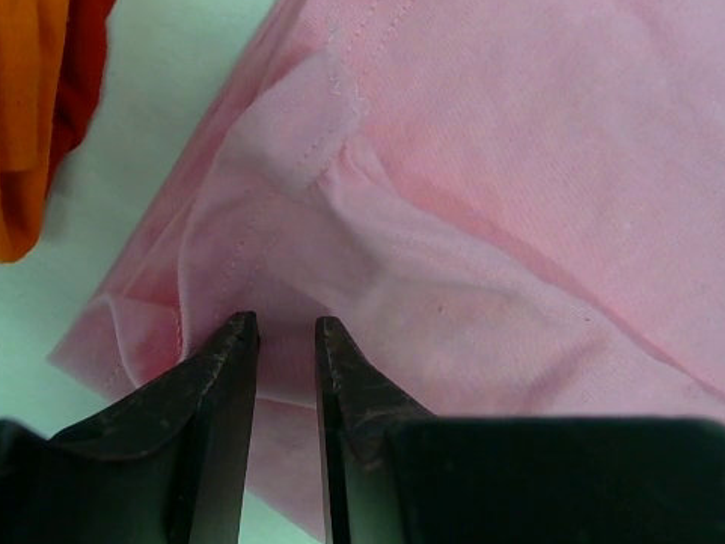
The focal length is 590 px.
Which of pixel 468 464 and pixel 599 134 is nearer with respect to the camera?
pixel 468 464

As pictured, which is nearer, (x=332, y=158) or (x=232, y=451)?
(x=232, y=451)

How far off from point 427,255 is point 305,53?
5.9 centimetres

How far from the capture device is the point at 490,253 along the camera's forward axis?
15.4 centimetres

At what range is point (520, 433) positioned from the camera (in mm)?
36

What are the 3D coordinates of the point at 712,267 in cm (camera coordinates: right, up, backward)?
(9.1, 0.1, -16.3)

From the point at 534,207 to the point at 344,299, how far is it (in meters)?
0.054

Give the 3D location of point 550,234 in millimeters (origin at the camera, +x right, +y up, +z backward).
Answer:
(48, 10, -157)

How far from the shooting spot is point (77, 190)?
5.82 inches

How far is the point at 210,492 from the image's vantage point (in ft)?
0.281

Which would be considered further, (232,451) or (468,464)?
(232,451)

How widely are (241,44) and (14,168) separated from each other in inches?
2.49

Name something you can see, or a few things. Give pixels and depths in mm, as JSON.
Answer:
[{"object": "crumpled sleeve", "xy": [287, 183], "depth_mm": 148}]

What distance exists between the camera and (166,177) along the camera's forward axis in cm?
14.9

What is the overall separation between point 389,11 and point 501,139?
0.042 metres

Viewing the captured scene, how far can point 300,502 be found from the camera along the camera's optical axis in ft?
0.540

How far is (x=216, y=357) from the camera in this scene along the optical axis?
0.109 m

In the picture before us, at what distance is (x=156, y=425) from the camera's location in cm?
7.8
